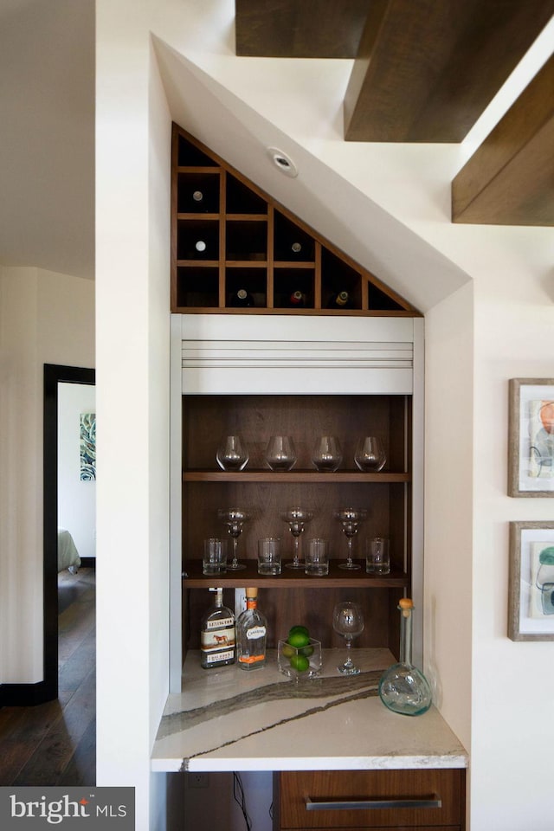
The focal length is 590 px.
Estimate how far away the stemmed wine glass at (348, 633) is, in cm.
193.6
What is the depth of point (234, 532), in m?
2.027
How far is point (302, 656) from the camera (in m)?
1.971
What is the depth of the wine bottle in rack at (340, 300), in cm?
198.9
